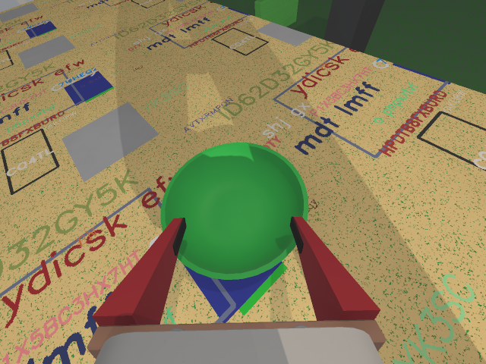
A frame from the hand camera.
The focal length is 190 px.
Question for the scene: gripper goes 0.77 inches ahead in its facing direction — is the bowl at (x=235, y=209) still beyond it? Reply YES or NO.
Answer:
YES
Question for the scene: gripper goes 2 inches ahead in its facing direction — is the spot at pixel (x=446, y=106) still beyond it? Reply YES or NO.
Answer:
YES
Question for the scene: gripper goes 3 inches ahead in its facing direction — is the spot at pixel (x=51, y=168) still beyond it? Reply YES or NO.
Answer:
YES
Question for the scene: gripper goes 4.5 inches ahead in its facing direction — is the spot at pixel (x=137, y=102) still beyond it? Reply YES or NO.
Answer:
YES
